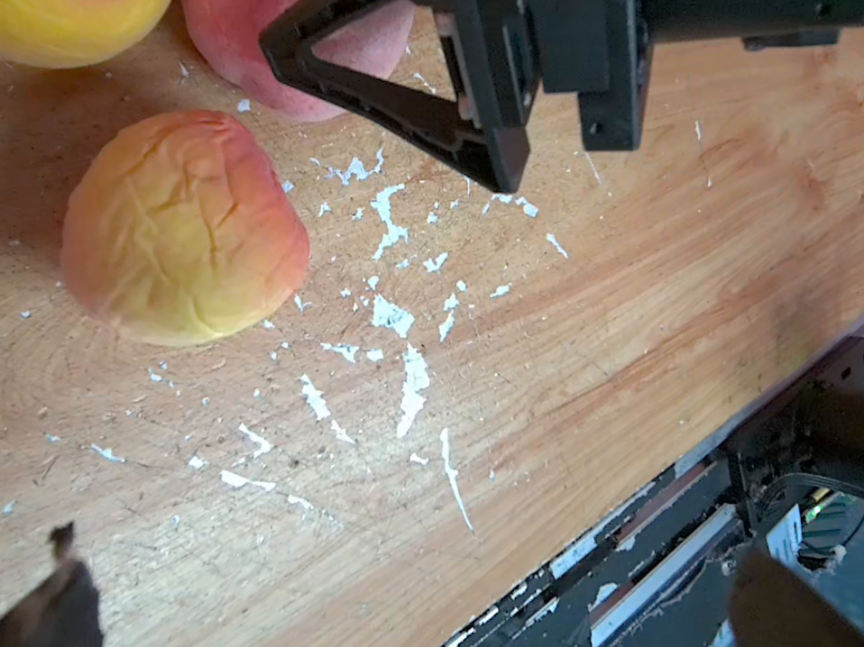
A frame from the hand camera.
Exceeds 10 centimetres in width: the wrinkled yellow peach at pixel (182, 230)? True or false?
False.
